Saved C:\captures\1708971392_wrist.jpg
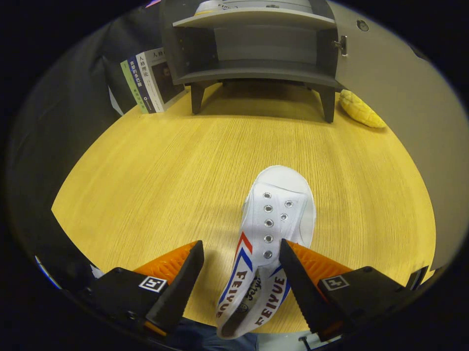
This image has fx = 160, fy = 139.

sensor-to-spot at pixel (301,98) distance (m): 0.360
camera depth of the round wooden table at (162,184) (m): 0.240
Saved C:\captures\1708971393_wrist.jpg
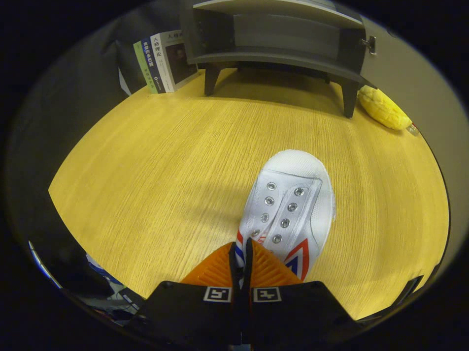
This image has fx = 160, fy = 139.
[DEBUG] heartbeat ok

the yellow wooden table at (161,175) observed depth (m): 0.218
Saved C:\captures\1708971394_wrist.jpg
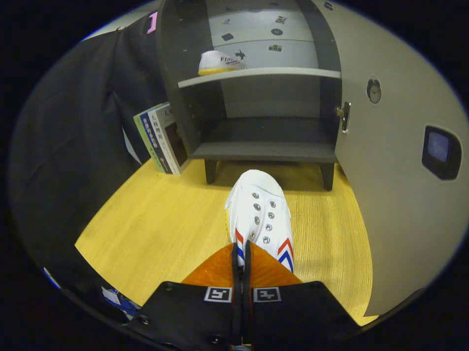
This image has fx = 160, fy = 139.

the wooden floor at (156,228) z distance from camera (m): 0.336
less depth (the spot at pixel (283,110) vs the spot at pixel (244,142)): spot at pixel (244,142)
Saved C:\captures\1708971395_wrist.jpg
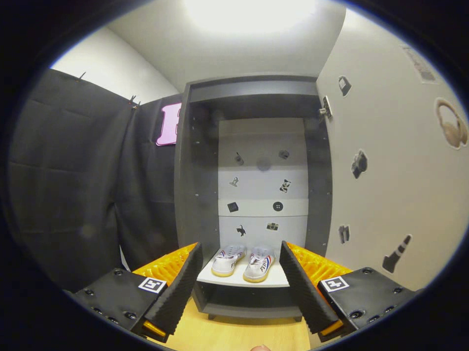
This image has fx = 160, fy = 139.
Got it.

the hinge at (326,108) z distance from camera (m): 0.289
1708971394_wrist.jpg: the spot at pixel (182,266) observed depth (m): 0.254
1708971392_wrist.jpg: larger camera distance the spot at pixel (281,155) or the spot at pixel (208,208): spot at pixel (281,155)
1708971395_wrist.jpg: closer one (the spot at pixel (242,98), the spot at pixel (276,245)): spot at pixel (242,98)
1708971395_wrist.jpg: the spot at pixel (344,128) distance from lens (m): 0.232
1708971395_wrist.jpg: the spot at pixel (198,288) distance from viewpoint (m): 0.326
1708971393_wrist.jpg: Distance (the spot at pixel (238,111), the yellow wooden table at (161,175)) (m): 0.180
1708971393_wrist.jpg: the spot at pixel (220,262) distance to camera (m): 0.104
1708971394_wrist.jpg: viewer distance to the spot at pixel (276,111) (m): 0.503
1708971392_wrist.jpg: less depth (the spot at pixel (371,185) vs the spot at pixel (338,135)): spot at pixel (371,185)
